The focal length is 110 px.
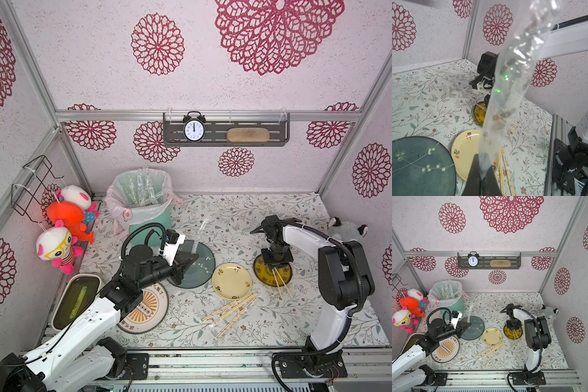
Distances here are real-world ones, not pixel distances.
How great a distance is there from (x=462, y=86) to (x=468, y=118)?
20.0 cm

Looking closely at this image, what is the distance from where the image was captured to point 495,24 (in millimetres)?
694

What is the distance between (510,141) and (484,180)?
38.4 centimetres

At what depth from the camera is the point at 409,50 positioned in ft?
1.674

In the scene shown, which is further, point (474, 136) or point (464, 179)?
point (474, 136)

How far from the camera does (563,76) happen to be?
0.614 m

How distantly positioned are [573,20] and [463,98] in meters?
0.433

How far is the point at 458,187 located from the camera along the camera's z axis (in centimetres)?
26.9

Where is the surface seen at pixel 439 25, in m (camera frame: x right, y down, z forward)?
(-0.271, -0.360, 0.569)

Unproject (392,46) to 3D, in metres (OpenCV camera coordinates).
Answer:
(-0.413, -0.208, 0.443)

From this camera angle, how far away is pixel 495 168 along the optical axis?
329 millimetres

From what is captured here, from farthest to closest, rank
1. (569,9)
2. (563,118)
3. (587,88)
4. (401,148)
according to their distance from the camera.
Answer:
(563,118) > (587,88) > (569,9) > (401,148)

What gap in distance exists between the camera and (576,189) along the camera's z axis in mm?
380

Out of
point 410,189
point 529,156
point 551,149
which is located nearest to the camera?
point 410,189

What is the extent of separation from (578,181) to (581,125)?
203mm

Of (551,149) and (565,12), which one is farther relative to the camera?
(565,12)

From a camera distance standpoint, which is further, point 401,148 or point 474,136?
point 474,136

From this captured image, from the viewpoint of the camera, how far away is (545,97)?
69.6cm

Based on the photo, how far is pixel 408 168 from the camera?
0.831ft

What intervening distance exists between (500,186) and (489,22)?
794 mm

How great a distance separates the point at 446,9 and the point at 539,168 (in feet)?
2.599

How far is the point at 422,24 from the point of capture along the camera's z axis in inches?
19.54

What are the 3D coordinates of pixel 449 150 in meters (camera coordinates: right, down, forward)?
(-0.121, 0.148, 0.322)
